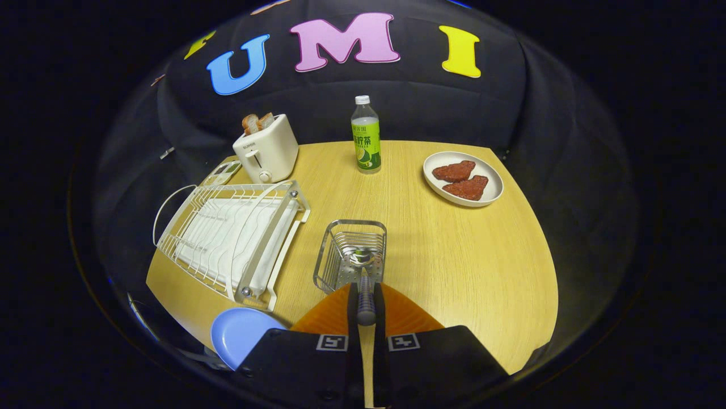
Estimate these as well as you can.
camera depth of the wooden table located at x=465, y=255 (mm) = 270
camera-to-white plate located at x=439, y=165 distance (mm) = 436
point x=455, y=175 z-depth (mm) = 392
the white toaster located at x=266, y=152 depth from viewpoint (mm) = 375
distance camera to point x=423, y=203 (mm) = 364
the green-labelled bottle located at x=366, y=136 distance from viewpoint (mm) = 367
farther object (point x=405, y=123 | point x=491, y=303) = point x=405, y=123
